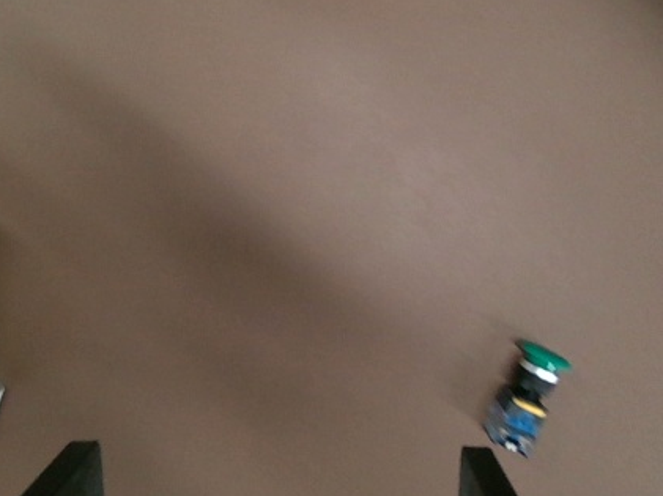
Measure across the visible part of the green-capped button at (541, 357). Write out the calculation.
Physical span: about 3.7 cm
Edge pixels: (519, 346), (565, 369)
Apparent span = sqrt((565 - 519)^2 + (369 - 346)^2) = 51 px
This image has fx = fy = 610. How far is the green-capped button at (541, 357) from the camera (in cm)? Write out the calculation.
Distance = focal length * physical span / apparent span = 610 * 3.7 / 51 = 44.3 cm
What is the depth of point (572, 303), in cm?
47.5
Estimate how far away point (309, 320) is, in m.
0.484
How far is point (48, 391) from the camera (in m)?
0.497
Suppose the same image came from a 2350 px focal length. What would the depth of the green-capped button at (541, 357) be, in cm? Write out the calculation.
Distance = focal length * physical span / apparent span = 2350 * 3.7 / 51 = 170.5 cm
